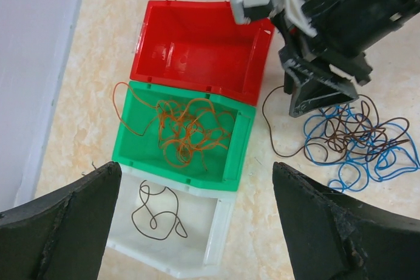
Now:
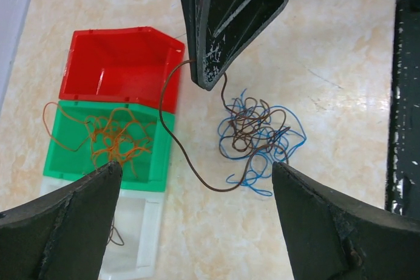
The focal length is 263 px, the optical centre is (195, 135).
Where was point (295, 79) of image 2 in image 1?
[410, 79]
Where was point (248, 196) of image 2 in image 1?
hidden
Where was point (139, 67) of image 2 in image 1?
[214, 46]
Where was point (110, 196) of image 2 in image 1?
on the gripper
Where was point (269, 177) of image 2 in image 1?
[359, 190]
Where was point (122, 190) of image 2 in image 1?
[197, 189]
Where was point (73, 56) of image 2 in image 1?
[147, 31]
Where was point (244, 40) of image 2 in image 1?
moved
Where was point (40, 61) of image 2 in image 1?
[104, 28]
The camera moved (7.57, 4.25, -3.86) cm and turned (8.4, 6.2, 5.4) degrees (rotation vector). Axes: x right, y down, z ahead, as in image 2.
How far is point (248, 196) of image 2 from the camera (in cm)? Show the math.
In image 1: hidden, so can't triangulate
Estimated depth ≈ 39.1 cm
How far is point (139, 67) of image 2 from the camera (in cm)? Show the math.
In image 1: (214, 46)
Lens distortion: small
Corrected for the turn = (214, 46) rotated by (-8.4, -6.2, -5.4) degrees = (179, 87)
Disparity in x = 179 − 139 = 40 px
Pixels from centre = 179 − 195 = -16 px
Depth = (focal length × move right − pixels from centre × move ahead) / disparity = (263 × 7.57 − (-16) × (-3.86)) / 40 = (1990.91 − 61.76) / 40 = 1929.15 / 40 = 48.2 cm
